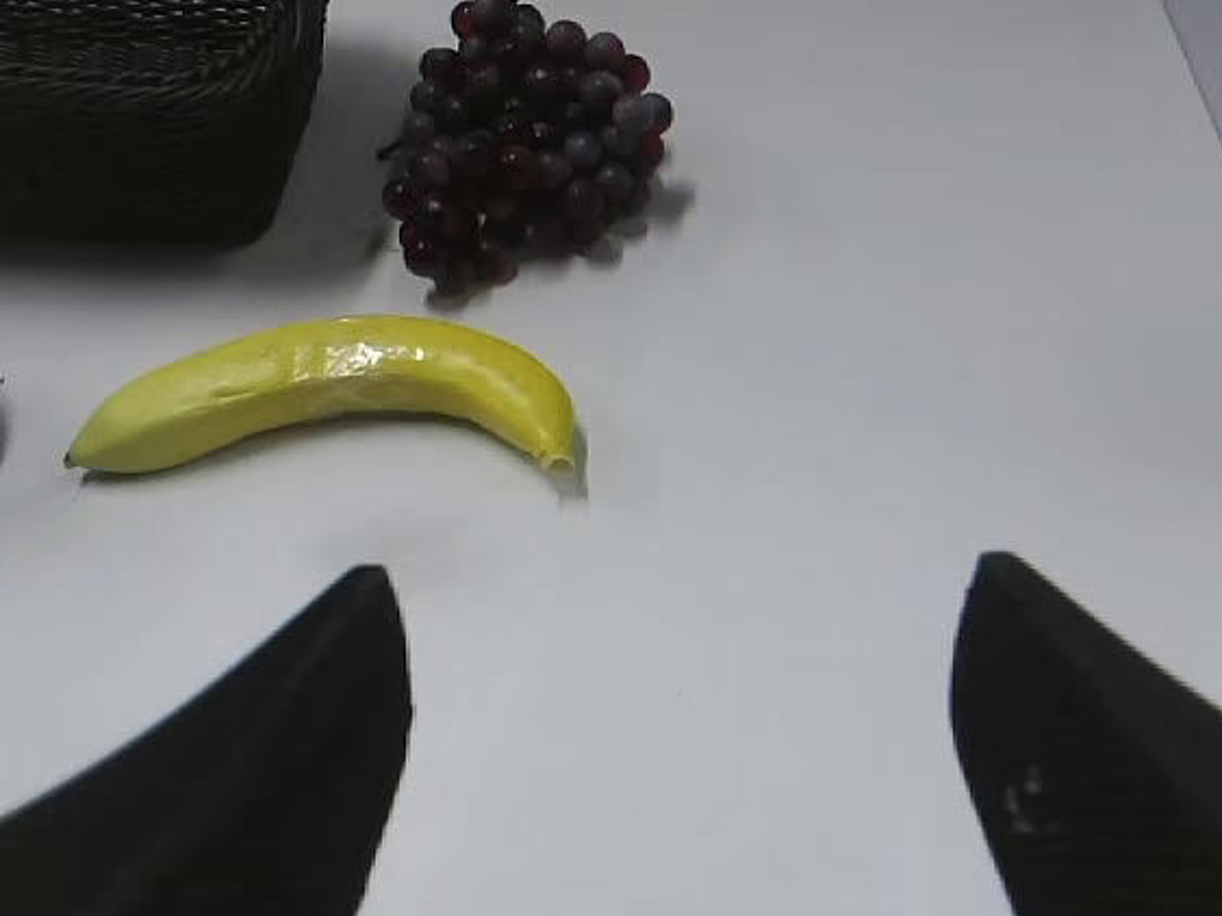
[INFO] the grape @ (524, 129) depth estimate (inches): 19.3
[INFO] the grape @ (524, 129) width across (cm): 11.4
